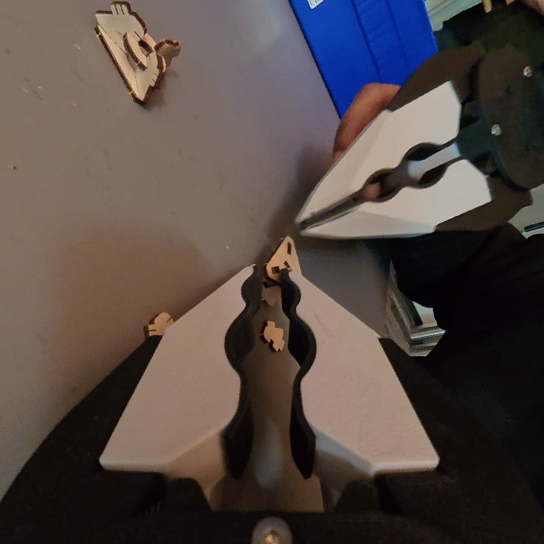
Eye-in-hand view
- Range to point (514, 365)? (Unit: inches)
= 10.6
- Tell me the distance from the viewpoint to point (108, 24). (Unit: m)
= 0.139
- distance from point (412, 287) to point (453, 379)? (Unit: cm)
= 14.6
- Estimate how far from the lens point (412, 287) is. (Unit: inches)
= 16.2
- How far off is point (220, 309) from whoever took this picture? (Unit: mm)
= 106
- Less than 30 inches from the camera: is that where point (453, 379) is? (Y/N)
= Y
